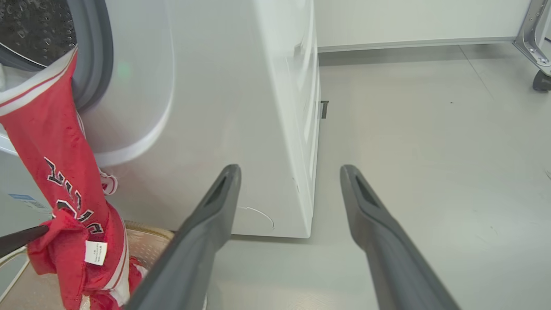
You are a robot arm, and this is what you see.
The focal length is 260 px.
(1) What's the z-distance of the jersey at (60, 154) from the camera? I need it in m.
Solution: around 0.267 m
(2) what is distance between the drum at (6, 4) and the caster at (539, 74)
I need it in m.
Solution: around 1.109 m
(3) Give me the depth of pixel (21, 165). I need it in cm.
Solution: around 36.6 cm
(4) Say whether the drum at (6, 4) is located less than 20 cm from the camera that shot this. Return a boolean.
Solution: false
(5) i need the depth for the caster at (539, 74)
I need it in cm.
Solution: around 60.4 cm
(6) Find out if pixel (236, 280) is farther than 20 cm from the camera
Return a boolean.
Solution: true
